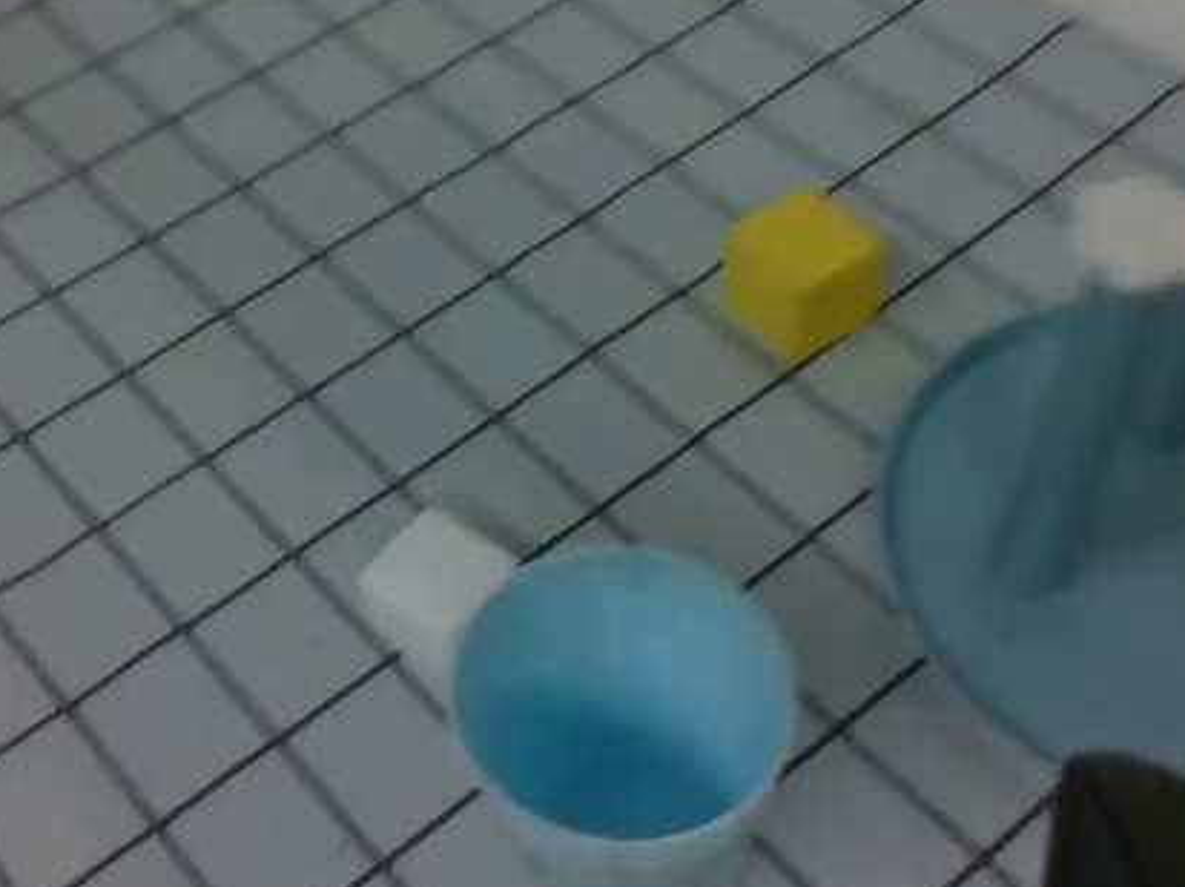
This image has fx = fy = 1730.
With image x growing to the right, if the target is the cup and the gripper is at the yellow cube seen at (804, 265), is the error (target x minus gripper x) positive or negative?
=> negative
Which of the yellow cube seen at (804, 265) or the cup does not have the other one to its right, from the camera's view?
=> the yellow cube
